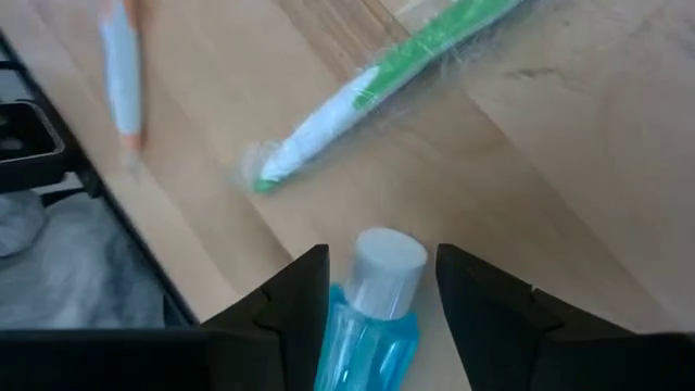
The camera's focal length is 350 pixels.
Taken left-right from the claw, the blue tube at [369, 315] is located three millimetres to the left.
In the tool frame, the up-or-down offset from the tool line to the blue tube at [369, 315] is twenty-three millimetres down.
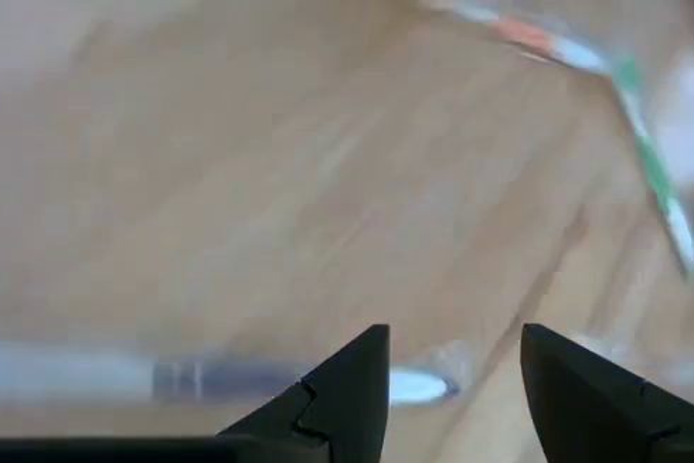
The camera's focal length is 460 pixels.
Taken left-right from the claw, the toothbrush at [167, 381] is located eighty-three millimetres to the left.
In the tool frame, the up-or-down offset from the tool line to the toothbrush at [167, 381] is twenty-five millimetres down.
